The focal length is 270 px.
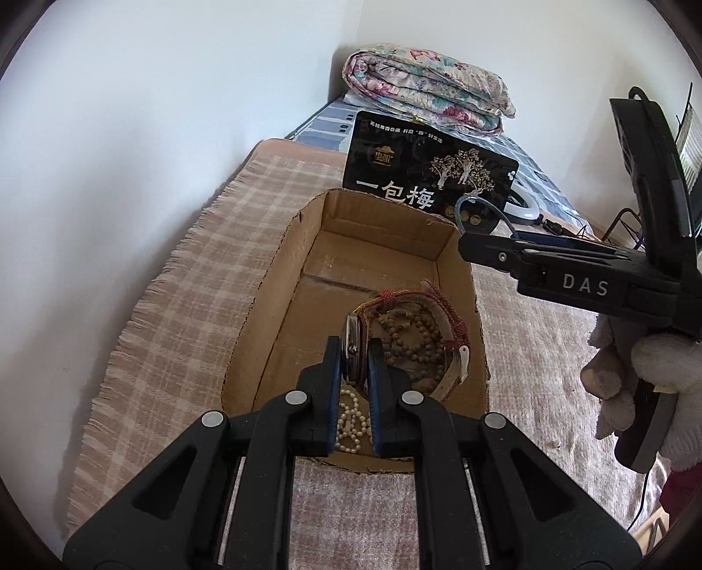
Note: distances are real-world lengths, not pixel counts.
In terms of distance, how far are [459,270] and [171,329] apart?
0.298 metres

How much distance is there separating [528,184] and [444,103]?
486 millimetres

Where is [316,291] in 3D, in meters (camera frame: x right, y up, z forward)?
(-0.036, -0.015, 0.271)

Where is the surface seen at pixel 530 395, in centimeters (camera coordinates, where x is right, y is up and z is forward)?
(19.7, -13.1, 23.0)

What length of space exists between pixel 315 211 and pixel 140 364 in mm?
244

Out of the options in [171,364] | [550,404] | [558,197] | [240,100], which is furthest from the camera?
[558,197]

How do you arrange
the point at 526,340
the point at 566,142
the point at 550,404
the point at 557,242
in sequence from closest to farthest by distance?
the point at 557,242
the point at 550,404
the point at 526,340
the point at 566,142

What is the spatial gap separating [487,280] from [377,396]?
31.5 cm

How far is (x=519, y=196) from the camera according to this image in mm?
568

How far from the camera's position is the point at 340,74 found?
0.994 m

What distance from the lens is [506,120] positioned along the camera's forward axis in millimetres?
1242

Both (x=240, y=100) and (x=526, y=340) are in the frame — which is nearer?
(x=526, y=340)

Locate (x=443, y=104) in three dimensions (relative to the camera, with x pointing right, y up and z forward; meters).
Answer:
(0.378, 0.710, 0.907)

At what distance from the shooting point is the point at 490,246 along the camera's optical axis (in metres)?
0.139

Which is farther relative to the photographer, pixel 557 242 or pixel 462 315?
pixel 462 315

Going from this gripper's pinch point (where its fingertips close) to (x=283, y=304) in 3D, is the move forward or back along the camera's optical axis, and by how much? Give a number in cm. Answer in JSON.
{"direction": "forward", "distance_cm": 10.9}

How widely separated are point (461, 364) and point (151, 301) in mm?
282

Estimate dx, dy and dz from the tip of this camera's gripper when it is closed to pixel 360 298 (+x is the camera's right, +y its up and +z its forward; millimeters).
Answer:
(9, 13, 145)

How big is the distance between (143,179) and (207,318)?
16.7 centimetres

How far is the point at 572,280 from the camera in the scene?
0.085 metres

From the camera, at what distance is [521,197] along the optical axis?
1.839ft

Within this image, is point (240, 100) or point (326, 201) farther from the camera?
point (240, 100)

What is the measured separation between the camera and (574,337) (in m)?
0.296

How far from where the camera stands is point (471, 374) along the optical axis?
19.0cm

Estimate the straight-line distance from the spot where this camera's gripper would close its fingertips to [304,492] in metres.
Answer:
0.134

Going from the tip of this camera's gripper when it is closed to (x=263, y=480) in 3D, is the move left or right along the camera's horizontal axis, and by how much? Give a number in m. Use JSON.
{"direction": "left", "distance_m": 0.020}

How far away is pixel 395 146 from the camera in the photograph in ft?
1.061
